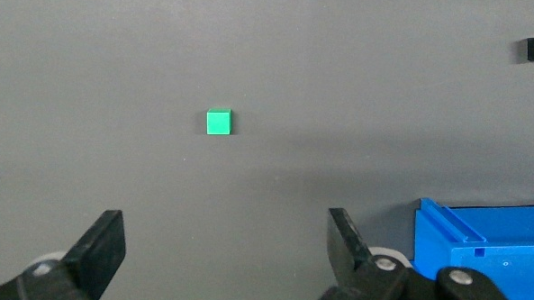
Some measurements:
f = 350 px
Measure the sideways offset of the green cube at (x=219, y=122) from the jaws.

Left 3.7 centimeters

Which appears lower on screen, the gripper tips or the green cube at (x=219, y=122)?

The gripper tips

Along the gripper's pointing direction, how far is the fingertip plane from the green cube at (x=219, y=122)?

Roughly 38.9 centimeters

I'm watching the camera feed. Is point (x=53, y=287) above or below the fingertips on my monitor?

Below

